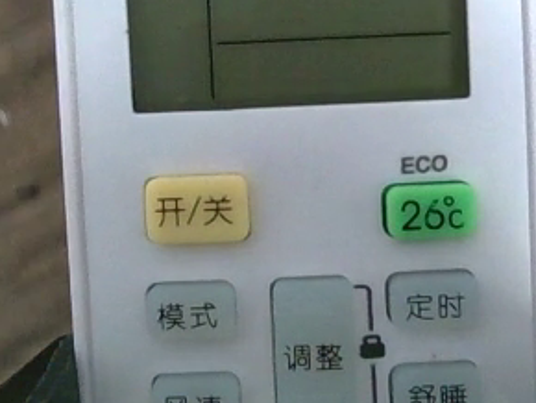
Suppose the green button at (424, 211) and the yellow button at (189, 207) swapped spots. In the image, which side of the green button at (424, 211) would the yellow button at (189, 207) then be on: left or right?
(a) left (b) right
b
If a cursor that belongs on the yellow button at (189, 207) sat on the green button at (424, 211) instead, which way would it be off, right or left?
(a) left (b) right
b
